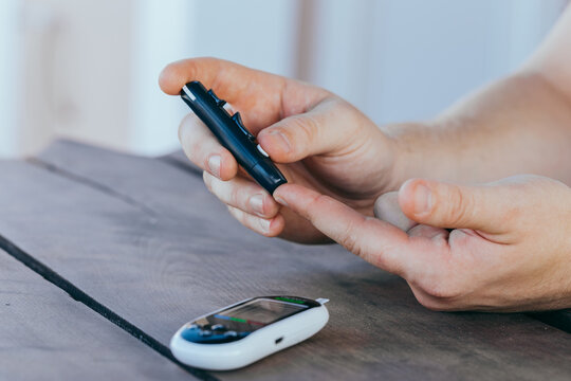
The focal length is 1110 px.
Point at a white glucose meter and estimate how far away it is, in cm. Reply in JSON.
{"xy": [249, 330], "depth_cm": 57.8}
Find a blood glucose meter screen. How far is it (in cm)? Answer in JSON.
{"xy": [261, 311], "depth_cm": 61.2}
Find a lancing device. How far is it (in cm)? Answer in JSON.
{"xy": [233, 134], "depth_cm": 74.0}
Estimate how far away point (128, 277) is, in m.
0.716
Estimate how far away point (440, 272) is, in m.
0.652
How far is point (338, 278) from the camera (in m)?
0.746
